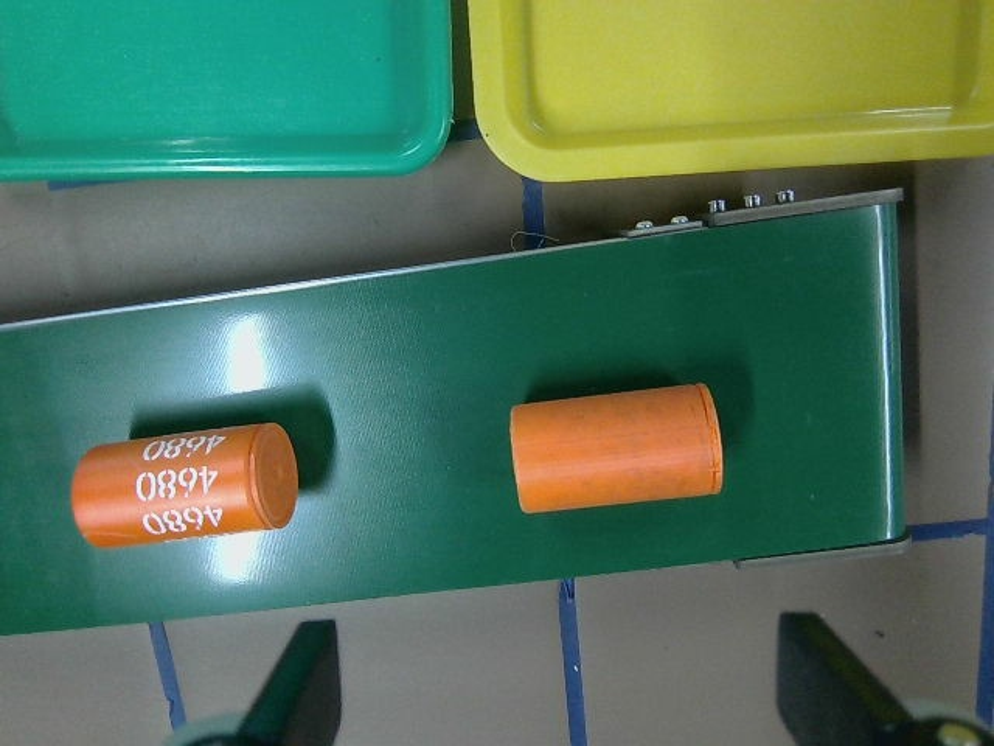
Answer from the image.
Operator: How wide is the cylinder seen at <208, 482> from the gripper's point of view?
(1) 70 mm
(2) 44 mm
Robot: 2
Operator: the depth at the cylinder seen at <208, 482>?
(1) 296 mm
(2) 184 mm
Robot: 1
